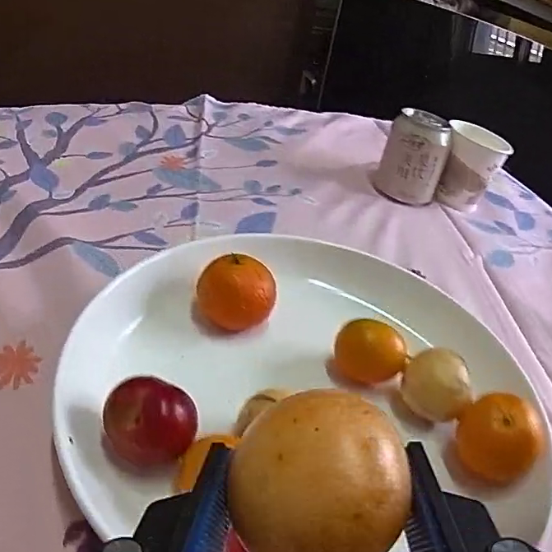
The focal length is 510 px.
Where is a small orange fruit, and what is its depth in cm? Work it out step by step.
Pixel: (237, 286)
Edges: (200, 274), (271, 310)
Size in the image = sqrt((271 - 200)**2 + (310 - 274)**2) = 80 px
Real size ~ 4.4 cm
Distance = focal length * real size / size in the image = 510 * 4.4 / 80 = 28.1 cm
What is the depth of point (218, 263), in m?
0.277
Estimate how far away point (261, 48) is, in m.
1.049
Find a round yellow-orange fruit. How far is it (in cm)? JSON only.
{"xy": [319, 487], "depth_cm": 9.5}
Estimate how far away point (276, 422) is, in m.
0.106
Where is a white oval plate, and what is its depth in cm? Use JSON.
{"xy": [141, 327], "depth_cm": 26.4}
